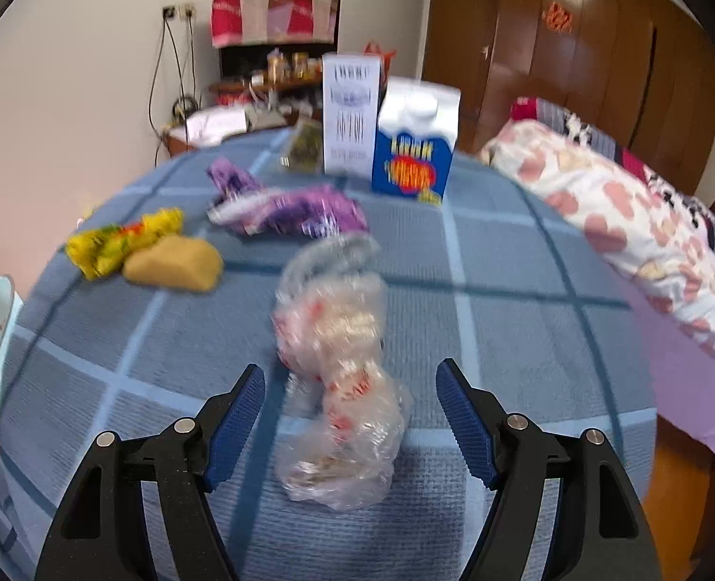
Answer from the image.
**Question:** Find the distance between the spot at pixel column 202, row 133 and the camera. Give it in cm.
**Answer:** 89.3cm.

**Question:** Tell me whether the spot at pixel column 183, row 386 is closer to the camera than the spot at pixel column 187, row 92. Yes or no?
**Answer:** Yes.

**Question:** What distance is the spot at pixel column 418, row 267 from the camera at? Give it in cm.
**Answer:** 21.4cm.

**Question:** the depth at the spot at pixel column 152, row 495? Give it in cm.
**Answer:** 9.3cm.

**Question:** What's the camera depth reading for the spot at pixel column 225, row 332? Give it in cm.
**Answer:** 16.5cm.

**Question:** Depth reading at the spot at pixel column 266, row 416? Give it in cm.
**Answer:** 13.5cm.

